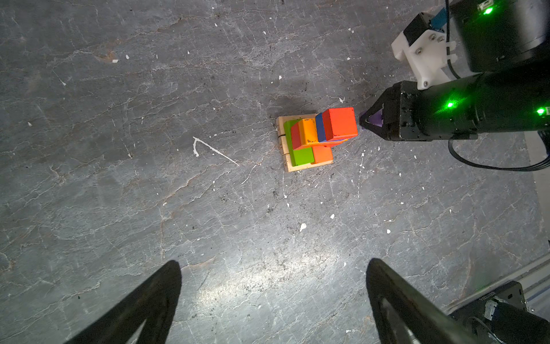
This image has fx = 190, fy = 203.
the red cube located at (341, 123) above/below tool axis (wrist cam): Up by 3.1 cm
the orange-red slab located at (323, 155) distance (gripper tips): 20.4 cm
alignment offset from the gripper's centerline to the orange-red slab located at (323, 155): Right by 7.2 cm; down by 2.7 cm
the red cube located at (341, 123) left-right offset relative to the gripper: Right by 7.2 cm
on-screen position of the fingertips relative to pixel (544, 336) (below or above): Above
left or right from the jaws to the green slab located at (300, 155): Right
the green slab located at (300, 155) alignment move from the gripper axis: Right by 3.8 cm; down by 2.3 cm
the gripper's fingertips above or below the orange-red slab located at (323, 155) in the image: Below
